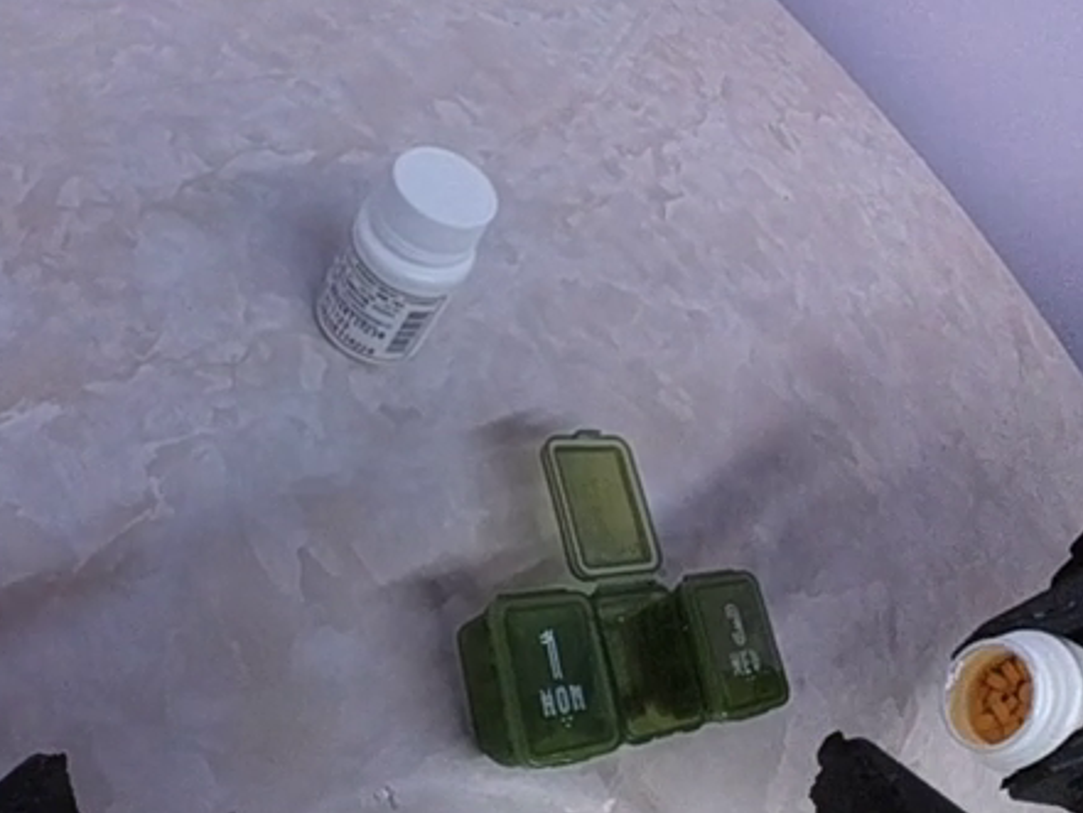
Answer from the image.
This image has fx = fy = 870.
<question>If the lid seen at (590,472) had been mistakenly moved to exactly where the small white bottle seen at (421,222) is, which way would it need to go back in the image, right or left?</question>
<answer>right</answer>
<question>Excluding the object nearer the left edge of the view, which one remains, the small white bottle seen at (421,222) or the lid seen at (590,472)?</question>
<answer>the lid</answer>
